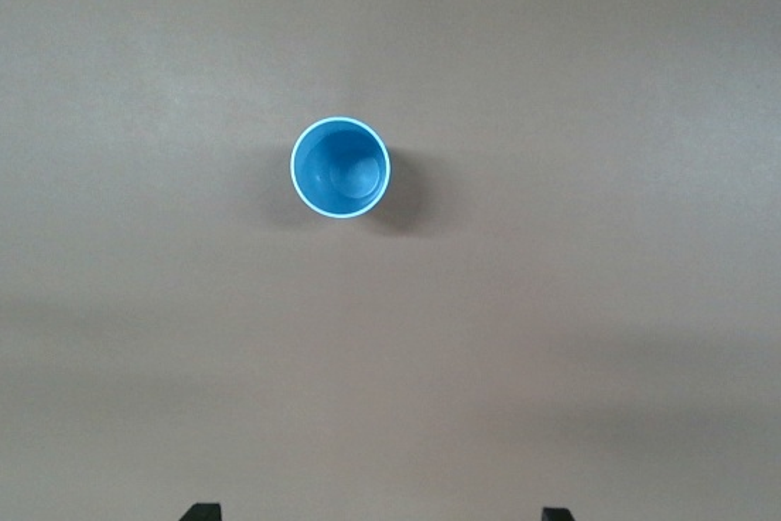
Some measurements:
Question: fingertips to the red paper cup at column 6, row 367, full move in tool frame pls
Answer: I don't see any red paper cup in this image.

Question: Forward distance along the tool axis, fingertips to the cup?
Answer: 0.40 m

